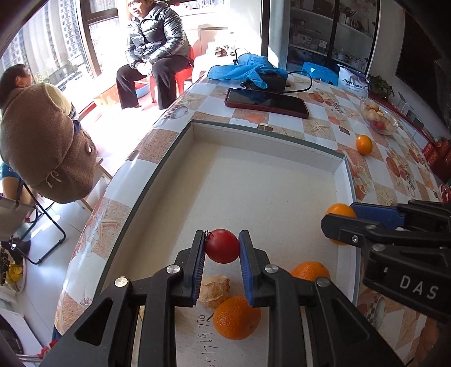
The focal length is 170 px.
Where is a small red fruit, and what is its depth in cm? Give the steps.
Pixel: (221, 246)
Endpoints: (221, 228), (222, 264)
Size in the image = sqrt((222 - 221)^2 + (264 - 228)^2) = 36 px
Physical size: about 2.5 cm
Depth = focal length * physical size / size in the image = 170 * 2.5 / 36 = 11.8 cm
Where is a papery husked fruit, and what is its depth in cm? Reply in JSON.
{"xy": [214, 290], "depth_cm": 11.0}
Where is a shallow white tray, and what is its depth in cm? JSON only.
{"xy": [254, 183], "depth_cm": 19.2}
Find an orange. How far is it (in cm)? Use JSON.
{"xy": [236, 317], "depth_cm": 9.0}
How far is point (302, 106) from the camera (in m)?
0.286
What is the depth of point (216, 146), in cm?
22.5
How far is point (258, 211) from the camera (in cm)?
17.3
